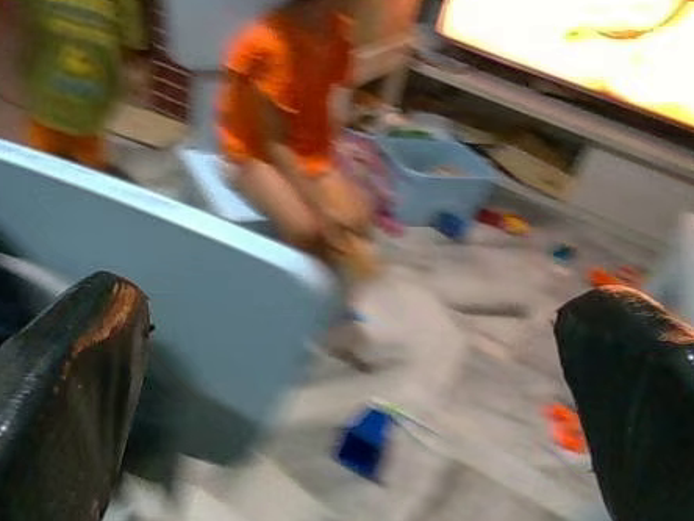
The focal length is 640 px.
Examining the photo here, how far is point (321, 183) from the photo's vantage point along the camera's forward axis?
1.184 m

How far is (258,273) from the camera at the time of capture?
0.404 metres

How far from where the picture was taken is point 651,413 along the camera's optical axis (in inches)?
3.08

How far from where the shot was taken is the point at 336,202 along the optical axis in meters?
1.164

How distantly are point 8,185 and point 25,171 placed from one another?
1.9cm

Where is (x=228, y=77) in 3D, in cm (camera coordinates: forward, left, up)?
(112.6, 21.3, 32.9)

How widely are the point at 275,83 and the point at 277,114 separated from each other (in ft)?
0.178

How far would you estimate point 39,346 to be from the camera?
68 millimetres

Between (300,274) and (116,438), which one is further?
(300,274)

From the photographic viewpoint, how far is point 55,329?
0.072 metres

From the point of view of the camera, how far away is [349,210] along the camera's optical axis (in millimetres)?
1169

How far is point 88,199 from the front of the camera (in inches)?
16.12

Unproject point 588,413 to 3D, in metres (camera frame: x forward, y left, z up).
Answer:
(0.095, -0.036, -0.023)

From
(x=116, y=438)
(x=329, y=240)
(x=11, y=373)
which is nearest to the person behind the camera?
(x=11, y=373)

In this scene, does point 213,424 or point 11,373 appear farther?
point 213,424

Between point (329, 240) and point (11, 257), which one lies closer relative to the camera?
point (11, 257)

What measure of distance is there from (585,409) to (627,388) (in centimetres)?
1.4

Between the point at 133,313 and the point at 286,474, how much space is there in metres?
1.029

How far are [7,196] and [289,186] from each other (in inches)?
29.27

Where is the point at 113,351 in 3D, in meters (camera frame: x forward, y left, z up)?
(0.081, 0.031, -0.012)

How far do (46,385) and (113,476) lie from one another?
29 mm

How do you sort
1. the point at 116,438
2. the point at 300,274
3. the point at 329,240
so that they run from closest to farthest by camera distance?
the point at 116,438 → the point at 300,274 → the point at 329,240

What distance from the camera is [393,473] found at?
1.117 m
